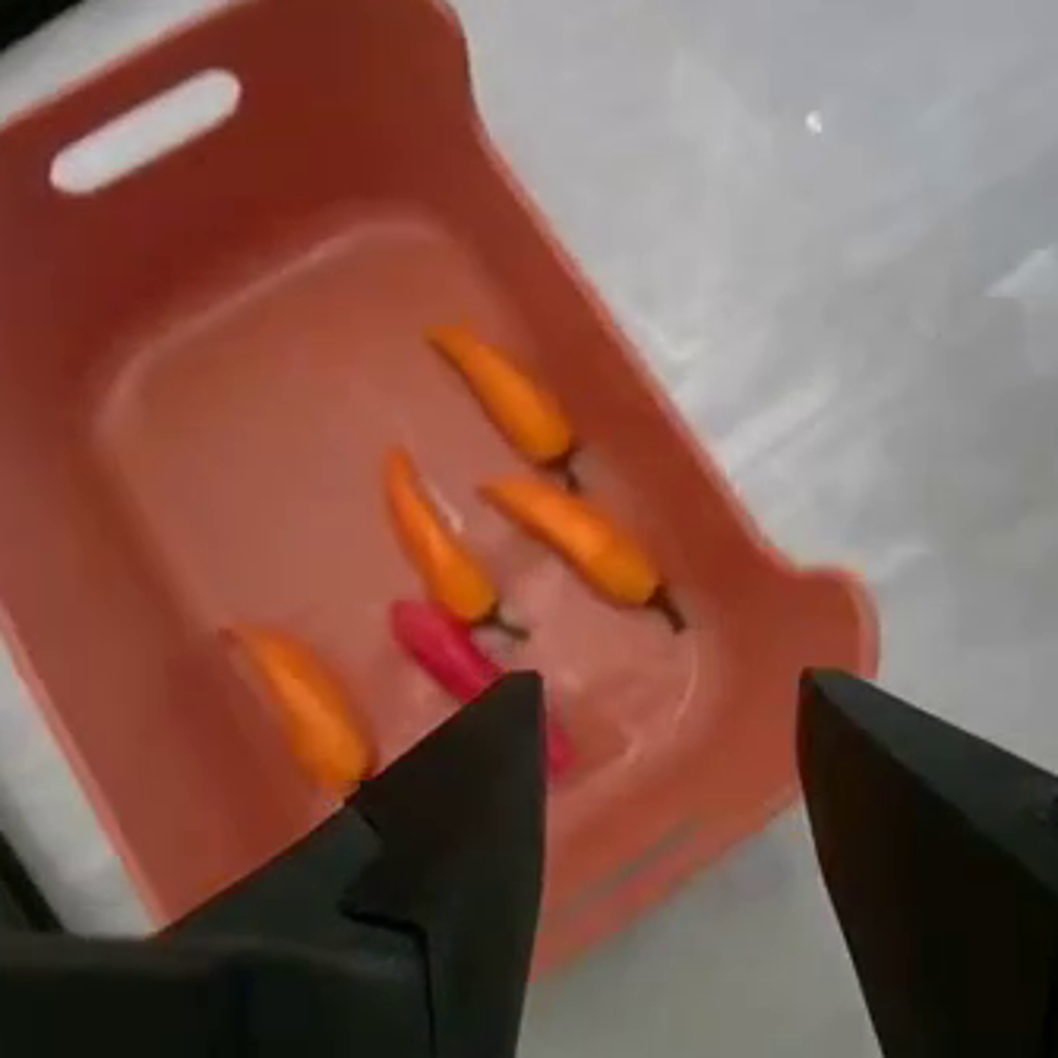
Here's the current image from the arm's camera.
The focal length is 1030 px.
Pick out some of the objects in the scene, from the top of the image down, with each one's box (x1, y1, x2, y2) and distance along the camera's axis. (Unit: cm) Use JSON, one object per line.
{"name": "orange chili pepper", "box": [426, 325, 578, 490], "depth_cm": 27.4}
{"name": "orange chili pepper", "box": [385, 448, 527, 638], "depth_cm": 26.6}
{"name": "orange chili pepper", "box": [483, 477, 685, 632], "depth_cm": 26.5}
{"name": "red chili pepper", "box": [388, 600, 575, 780], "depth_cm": 26.5}
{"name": "orange chili pepper", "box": [234, 625, 376, 793], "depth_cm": 25.5}

